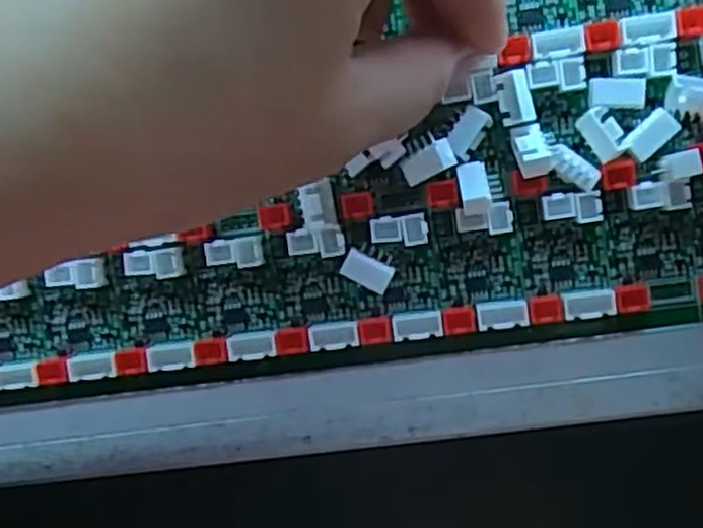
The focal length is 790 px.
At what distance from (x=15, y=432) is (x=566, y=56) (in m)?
0.178

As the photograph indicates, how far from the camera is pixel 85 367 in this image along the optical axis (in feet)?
0.701

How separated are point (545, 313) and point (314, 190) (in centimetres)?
6.7

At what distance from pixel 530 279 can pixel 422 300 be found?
2.9 centimetres

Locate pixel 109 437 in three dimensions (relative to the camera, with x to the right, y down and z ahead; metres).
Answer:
(-0.067, 0.048, 0.220)

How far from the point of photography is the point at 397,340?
205 mm

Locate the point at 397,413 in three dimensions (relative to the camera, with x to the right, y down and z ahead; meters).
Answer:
(0.012, 0.040, 0.211)

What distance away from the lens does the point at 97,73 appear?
0.115m

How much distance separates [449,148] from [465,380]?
0.061 m

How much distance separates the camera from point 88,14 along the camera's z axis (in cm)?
11.5

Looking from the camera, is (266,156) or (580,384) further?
(580,384)

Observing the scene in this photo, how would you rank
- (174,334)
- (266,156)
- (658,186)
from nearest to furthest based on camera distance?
(266,156) → (658,186) → (174,334)

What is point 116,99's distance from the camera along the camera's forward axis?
116 millimetres

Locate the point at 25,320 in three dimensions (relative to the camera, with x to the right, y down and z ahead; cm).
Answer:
(-9.0, 1.6, 22.0)

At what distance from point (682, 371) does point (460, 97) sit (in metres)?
0.091

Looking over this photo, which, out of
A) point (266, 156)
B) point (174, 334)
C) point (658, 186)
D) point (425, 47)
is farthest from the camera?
point (174, 334)

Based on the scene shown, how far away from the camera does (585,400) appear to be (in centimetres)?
20.6

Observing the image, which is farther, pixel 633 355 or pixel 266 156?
pixel 633 355

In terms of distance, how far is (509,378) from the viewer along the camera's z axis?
207mm

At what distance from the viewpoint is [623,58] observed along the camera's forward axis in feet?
0.639

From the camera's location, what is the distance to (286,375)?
0.214 m
